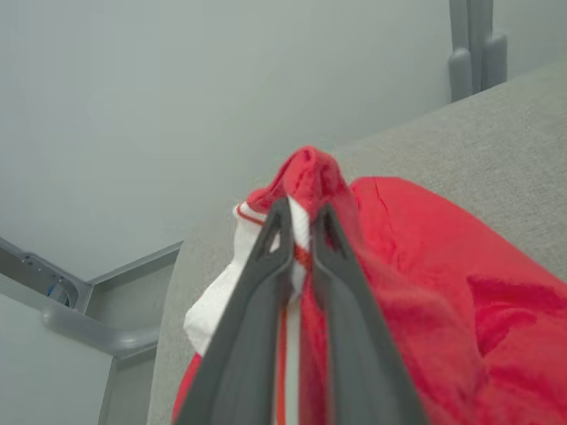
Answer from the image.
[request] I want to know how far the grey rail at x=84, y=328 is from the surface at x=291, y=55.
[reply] 23.3in
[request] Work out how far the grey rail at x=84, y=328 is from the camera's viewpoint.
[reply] 24.0in
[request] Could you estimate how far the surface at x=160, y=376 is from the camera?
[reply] 11.5in
